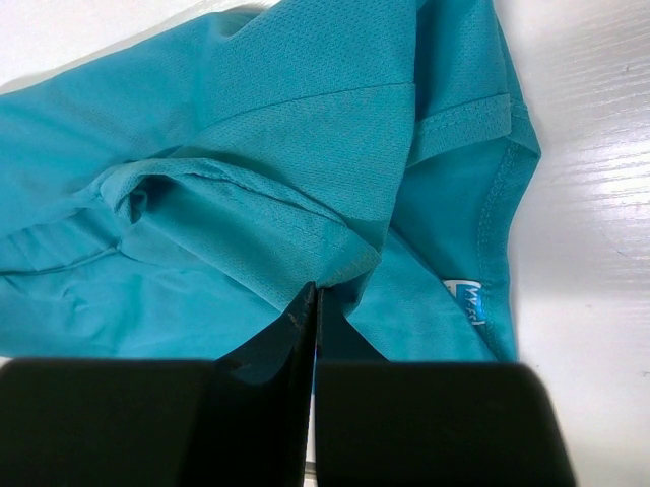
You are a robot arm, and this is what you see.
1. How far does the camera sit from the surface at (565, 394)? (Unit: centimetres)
21.1 centimetres
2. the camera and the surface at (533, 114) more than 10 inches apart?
No
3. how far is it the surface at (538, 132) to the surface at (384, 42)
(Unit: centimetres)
6.8 centimetres
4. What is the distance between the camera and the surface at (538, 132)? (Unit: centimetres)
15.0 centimetres
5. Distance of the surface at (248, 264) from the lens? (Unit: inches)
7.5 inches
